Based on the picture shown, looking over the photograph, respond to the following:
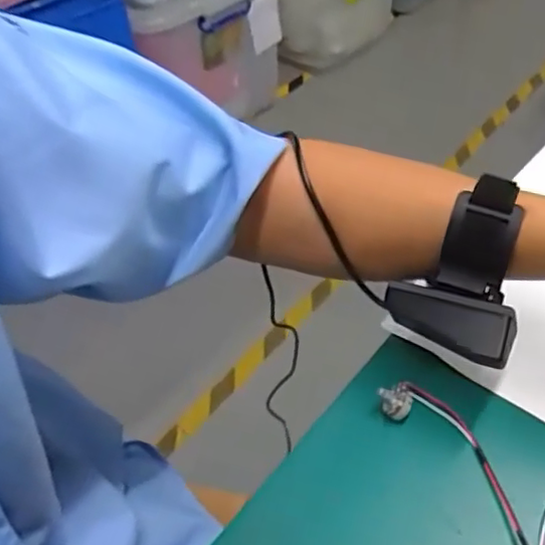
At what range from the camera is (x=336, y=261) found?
13.70 inches

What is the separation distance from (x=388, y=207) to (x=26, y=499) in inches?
9.33

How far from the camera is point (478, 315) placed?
306 mm

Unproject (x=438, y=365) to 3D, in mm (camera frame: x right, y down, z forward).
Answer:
(106, 59, 374)

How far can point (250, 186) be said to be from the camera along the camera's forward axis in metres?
0.320

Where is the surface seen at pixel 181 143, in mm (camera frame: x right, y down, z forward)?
(-40, -60, 303)

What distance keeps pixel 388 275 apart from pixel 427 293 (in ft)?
0.095

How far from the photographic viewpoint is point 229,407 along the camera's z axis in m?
1.697

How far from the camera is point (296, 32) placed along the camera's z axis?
188.9 centimetres

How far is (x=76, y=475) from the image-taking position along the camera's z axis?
425 millimetres

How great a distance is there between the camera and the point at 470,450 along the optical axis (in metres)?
0.333

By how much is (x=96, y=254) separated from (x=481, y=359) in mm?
193

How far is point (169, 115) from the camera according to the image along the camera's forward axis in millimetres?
314

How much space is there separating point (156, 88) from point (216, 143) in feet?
0.123

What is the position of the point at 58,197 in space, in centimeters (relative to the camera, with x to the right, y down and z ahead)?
(-8.1, -2.9, 26.2)

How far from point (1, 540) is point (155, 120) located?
214 millimetres

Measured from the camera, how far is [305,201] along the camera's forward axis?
33.4cm
